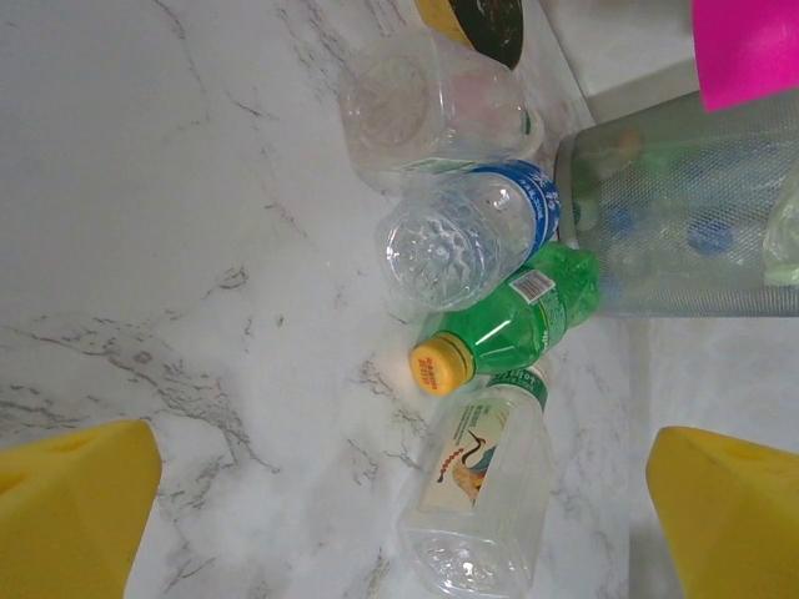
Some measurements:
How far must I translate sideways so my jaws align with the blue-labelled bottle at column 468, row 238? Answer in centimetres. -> Right 3.0 centimetres
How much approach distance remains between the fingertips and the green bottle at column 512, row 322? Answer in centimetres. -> 16.6 centimetres
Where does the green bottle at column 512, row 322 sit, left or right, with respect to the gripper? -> Right
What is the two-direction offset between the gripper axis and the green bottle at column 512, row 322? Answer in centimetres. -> Right 6.1 centimetres and down 7.5 centimetres
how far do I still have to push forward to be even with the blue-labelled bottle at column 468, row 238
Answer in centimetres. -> 14.5 centimetres
